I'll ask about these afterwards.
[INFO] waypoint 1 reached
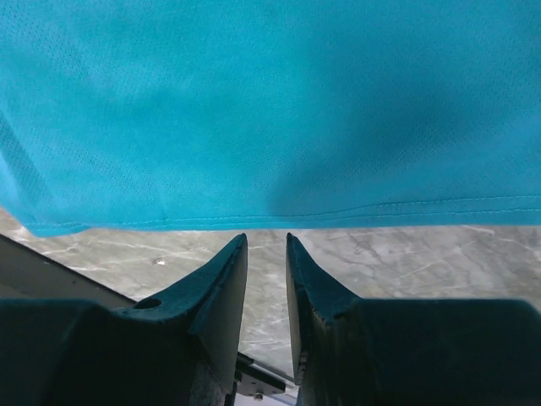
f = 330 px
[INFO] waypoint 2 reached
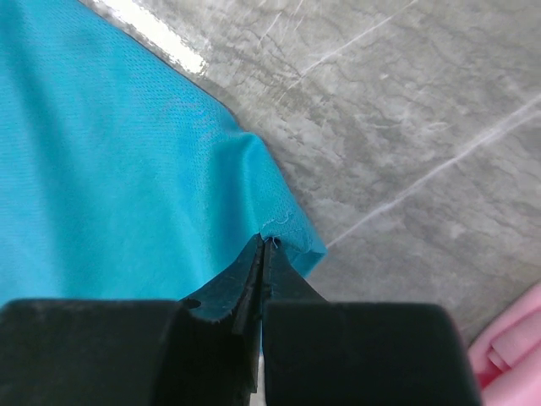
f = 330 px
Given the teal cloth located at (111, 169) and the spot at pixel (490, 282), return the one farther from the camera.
The spot at pixel (490, 282).
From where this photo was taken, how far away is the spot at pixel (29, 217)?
Around 6.0 inches.
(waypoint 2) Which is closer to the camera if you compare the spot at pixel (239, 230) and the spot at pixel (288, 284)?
The spot at pixel (288, 284).
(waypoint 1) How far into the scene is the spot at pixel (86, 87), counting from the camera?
Around 5.4 inches.
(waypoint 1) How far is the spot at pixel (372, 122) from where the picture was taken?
Around 5.4 inches.
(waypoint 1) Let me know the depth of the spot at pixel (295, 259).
Around 4.4 inches.
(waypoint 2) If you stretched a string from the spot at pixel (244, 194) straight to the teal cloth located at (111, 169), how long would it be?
Around 2.5 inches.
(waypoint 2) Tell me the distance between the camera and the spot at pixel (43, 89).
Around 5.5 inches.
